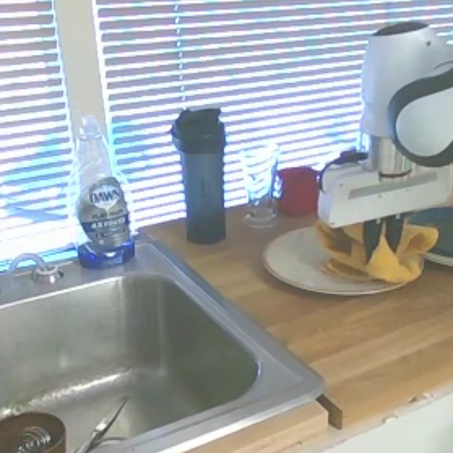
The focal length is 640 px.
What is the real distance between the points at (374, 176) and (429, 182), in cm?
9.4
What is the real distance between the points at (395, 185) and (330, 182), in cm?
10.0
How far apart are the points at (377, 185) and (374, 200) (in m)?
0.021
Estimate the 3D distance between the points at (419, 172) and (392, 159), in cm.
7.7
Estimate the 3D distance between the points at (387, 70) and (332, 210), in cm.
19.4
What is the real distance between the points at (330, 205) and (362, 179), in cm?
5.5
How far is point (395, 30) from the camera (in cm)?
77.8
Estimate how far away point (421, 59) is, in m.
0.775
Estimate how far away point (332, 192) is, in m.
0.860
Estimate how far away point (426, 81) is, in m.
0.692
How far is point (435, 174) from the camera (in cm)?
90.6
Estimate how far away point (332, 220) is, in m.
0.882
